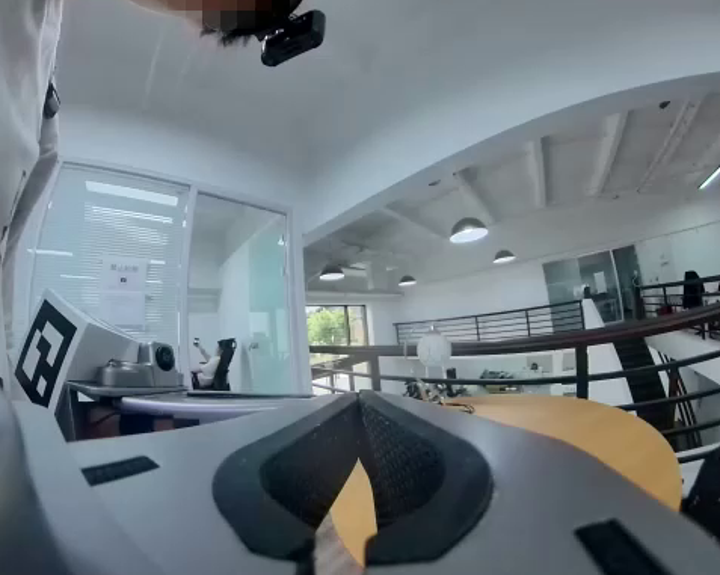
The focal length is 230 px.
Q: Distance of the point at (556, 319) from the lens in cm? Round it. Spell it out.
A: Four hundred thirty-three centimetres
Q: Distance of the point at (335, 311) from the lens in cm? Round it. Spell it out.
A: Five hundred sixty-seven centimetres
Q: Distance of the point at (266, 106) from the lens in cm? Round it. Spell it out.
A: One hundred eighty-six centimetres
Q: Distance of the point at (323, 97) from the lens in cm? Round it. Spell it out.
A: One hundred eighty-two centimetres
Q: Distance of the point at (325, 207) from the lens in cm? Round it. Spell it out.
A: Two hundred six centimetres
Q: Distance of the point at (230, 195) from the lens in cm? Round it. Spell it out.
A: One hundred seventy centimetres
